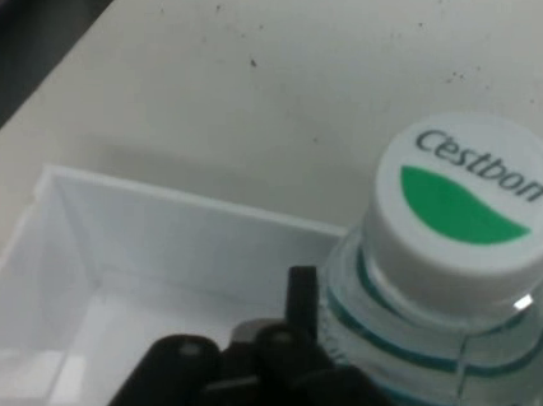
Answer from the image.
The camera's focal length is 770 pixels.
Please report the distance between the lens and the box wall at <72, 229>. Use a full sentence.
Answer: From the viewpoint of this photo, the box wall at <72, 229> is 283 mm away.
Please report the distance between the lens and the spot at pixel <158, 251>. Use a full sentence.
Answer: From the viewpoint of this photo, the spot at pixel <158, 251> is 297 mm away.
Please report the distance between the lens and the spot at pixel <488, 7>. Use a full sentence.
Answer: From the viewpoint of this photo, the spot at pixel <488, 7> is 395 mm away.
